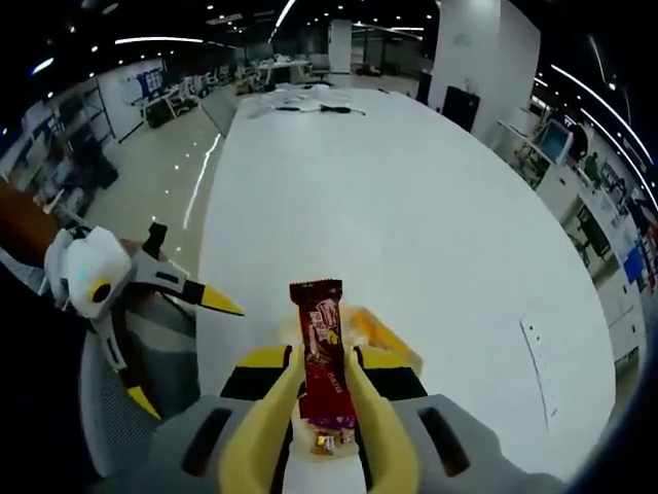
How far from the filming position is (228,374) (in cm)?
25.7

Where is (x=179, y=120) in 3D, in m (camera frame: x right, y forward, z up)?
(-3.560, 3.712, 3.202)

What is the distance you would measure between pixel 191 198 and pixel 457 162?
2457 millimetres

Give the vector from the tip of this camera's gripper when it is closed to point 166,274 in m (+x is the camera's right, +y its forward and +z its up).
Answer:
(-0.173, 0.050, 0.033)

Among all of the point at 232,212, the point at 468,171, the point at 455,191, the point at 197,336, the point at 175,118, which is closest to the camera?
the point at 197,336

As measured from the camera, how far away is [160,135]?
3318 millimetres

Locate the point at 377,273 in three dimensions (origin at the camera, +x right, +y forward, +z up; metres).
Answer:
(0.089, 0.361, -0.036)

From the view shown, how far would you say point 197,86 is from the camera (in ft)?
12.766

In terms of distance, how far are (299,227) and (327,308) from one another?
29.8 centimetres

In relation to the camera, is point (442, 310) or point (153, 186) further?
point (153, 186)

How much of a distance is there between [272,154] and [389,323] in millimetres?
555

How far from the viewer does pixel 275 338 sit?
29.4cm

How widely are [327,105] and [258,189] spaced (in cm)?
71.9

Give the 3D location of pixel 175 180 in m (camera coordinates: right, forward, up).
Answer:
(-1.994, 2.290, 0.949)

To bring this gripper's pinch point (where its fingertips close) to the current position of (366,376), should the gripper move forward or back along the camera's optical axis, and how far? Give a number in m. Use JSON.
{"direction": "back", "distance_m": 0.051}

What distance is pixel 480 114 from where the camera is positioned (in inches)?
64.53

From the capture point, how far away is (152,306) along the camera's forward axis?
25.0 centimetres

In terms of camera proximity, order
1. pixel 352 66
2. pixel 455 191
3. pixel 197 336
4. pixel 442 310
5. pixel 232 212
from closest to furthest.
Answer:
pixel 197 336 → pixel 442 310 → pixel 232 212 → pixel 455 191 → pixel 352 66

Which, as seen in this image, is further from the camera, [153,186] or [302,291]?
[153,186]

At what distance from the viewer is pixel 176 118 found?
12.671 ft

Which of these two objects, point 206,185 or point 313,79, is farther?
point 313,79

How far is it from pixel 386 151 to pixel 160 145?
4535 mm

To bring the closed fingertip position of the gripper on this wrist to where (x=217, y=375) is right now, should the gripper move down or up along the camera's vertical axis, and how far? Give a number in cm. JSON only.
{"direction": "down", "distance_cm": 12.5}

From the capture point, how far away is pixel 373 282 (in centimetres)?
35.1

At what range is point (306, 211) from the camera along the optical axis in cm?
44.8

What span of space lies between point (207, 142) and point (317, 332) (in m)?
3.834

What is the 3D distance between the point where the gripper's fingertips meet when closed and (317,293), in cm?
3.5
